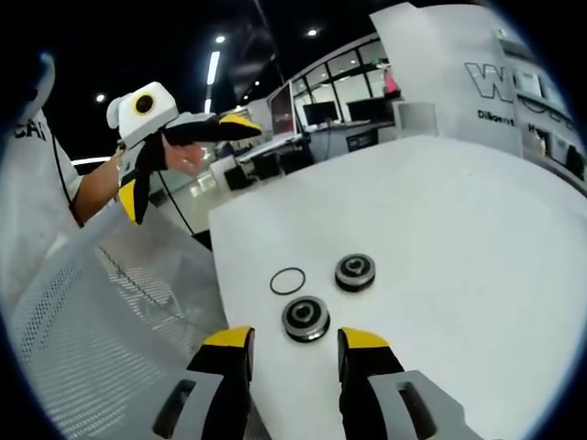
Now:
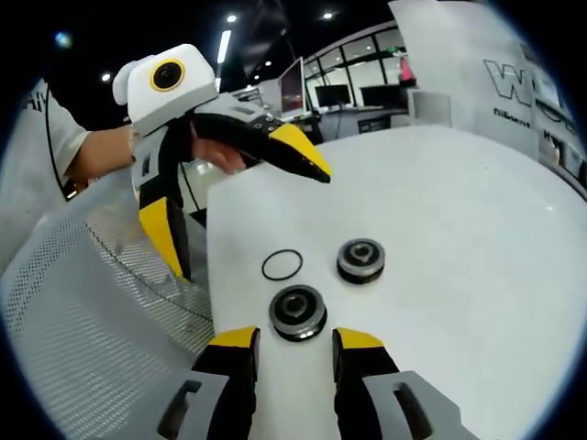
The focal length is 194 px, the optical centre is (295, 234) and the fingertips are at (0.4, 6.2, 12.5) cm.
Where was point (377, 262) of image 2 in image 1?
[368, 273]
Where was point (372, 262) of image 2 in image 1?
[365, 273]
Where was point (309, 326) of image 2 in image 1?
[315, 329]
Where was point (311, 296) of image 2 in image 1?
[316, 304]
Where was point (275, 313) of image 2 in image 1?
[287, 320]
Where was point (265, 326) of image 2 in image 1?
[277, 333]
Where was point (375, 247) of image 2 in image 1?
[366, 260]
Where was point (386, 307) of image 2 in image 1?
[380, 309]
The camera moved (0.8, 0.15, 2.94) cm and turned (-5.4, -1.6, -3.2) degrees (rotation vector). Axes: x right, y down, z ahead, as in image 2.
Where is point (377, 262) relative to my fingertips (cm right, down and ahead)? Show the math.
Same point in image 1: (368, 273)
Lens distortion: small
Corrected for the turn = (368, 273) rotated by (5.4, 1.6, 3.2) degrees = (371, 259)
Disparity in x = 371 − 377 = -6 px, too small to triangulate
Estimated depth ≈ 15.0 cm
Right of the camera ≈ 6.8 cm
Down from the camera ≈ 2.3 cm
From the fingertips = (right, down, depth) − fingertips = (6.8, 2.3, 15.0) − (0.4, 6.2, 12.5) = (6.4, -3.9, 2.5) cm
Between the fingers? no
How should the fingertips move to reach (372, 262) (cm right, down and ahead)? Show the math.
Same point in image 1: (365, 273)
Lens distortion: small
Corrected for the turn = (365, 273) rotated by (5.4, 1.6, 3.2) degrees = (368, 259)
Disparity in x = 368 − 372 = -4 px, too small to triangulate
Estimated depth ≈ 15.2 cm
Right of the camera ≈ 6.4 cm
Down from the camera ≈ 2.4 cm
From the fingertips = (right, down, depth) − fingertips = (6.4, 2.4, 15.2) − (0.4, 6.2, 12.5) = (6.0, -3.8, 2.7) cm
Between the fingers? no
